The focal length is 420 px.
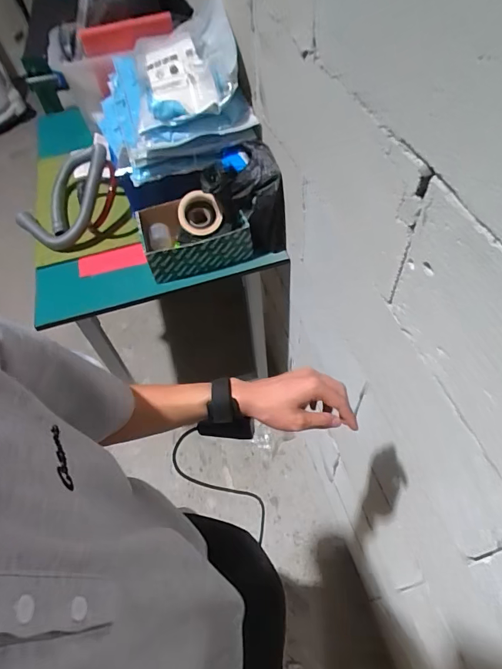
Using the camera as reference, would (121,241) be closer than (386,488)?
No

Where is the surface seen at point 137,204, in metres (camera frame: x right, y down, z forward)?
(-0.282, -0.321, 1.039)

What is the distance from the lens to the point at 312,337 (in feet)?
3.579

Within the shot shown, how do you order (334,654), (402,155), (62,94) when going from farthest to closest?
1. (62,94)
2. (334,654)
3. (402,155)

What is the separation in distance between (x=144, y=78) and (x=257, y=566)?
39.30 inches

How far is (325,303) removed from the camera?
0.979 meters

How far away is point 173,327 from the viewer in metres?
1.863

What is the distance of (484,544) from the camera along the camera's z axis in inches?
19.59

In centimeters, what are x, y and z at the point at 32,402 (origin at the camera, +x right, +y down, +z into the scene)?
(-16.4, 5.1, 31.5)

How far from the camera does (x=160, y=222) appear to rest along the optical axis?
1048mm

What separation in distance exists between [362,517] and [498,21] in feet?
3.301

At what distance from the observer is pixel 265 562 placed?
504mm

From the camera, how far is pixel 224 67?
3.064 feet

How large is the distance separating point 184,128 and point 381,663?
4.724 ft

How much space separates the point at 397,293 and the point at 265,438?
41.32 inches

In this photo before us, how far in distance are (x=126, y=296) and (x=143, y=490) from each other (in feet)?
2.008

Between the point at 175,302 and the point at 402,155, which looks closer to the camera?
the point at 402,155

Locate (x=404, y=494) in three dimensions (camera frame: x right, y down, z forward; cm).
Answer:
(25.9, 26.9, 70.6)

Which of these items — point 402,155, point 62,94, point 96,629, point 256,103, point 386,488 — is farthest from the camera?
point 62,94

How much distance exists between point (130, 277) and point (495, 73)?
86.0cm

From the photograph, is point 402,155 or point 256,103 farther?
point 256,103

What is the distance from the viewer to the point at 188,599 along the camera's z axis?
353mm

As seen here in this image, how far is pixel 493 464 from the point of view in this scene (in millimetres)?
439
